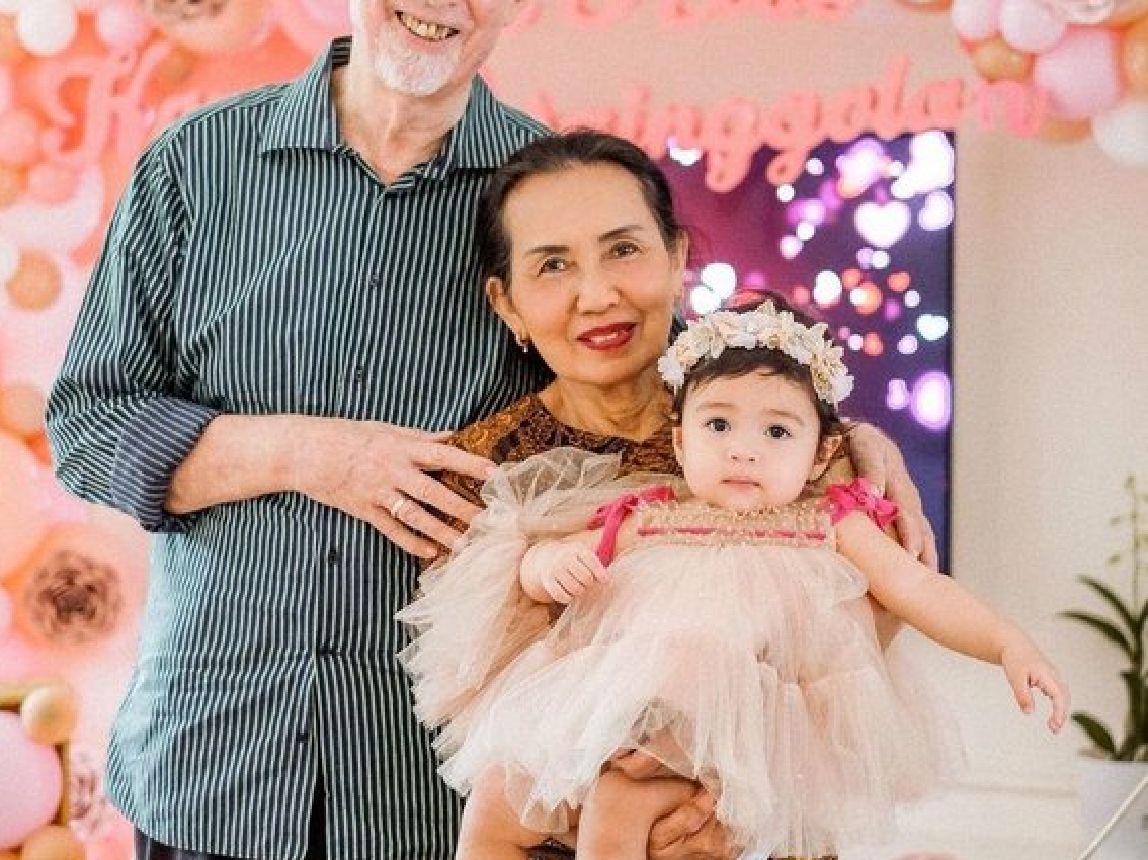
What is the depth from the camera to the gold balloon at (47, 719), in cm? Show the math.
Edges: (48, 686), (48, 745)
True span across the view ≈ 7.9 cm
Span in pixels = 745 − 686 = 59 px
Focal length ≈ 2000 px
Distance from the camera = focal length × true span ÷ span in pixels = 2000 × 7.9 ÷ 59 = 267.8 cm
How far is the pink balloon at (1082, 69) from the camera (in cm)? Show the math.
Edges: (1077, 29), (1077, 120)
True span across the view ≈ 12.9 cm
Span in pixels = 120 − 29 = 91 px
Distance from the camera = focal length × true span ÷ span in pixels = 2000 × 12.9 ÷ 91 = 283.5 cm
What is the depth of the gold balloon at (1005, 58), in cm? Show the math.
Edges: (971, 60), (1031, 60)
True span across the view ≈ 8.6 cm
Span in pixels = 1031 − 971 = 60 px
Distance from the camera = focal length × true span ÷ span in pixels = 2000 × 8.6 ÷ 60 = 286.7 cm
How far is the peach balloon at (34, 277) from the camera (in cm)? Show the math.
Edges: (34, 249), (34, 311)
True span across the view ≈ 10.3 cm
Span in pixels = 311 − 249 = 62 px
Distance from the camera = focal length × true span ÷ span in pixels = 2000 × 10.3 ÷ 62 = 332.3 cm
